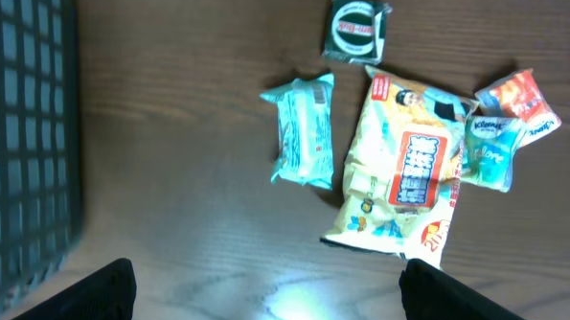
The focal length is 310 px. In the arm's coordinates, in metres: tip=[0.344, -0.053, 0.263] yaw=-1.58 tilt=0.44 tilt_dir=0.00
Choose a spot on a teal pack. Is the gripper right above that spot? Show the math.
Teal pack: at (304, 131)
Where the gripper would land: (266, 192)
Offset right in the picture ≈ 0.038 m
Offset up in the picture ≈ 0.067 m
Picture right, in the arm's axes = (cos(yaw), sin(yaw)) = (cos(-1.58), sin(-1.58)) = (-0.009, -1.000)
Picture up, in the arm's axes = (-sin(yaw), cos(yaw)) = (1.000, -0.009)
Move = offset right × picture right + offset up × picture up = 0.038 × (-0.009, -1.000) + 0.067 × (1.000, -0.009) = (0.067, -0.039) m
New position = tip + move = (0.344, -0.053) + (0.067, -0.039) = (0.411, -0.092) m
Distance to move = √(0.067² + (-0.039)²) = 0.078 m
Lined up (within 0.02 m)? 0.078 ≥ 0.02, so no
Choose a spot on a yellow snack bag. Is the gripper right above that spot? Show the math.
Yellow snack bag: at (399, 176)
Where the gripper would land: (266, 192)
Offset right in the picture ≈ 0.141 m
Offset up in the picture ≈ 0.021 m
Picture right, in the arm's axes = (cos(yaw), sin(yaw)) = (cos(-1.58), sin(-1.58)) = (-0.009, -1.000)
Picture up, in the arm's axes = (-sin(yaw), cos(yaw)) = (1.000, -0.009)
Move = offset right × picture right + offset up × picture up = 0.141 × (-0.009, -1.000) + 0.021 × (1.000, -0.009) = (0.020, -0.141) m
New position = tip + move = (0.344, -0.053) + (0.020, -0.141) = (0.364, -0.194) m
Distance to move = √(0.020² + (-0.141)²) = 0.142 m
Lined up (within 0.02 m)? 0.142 ≥ 0.02, so no
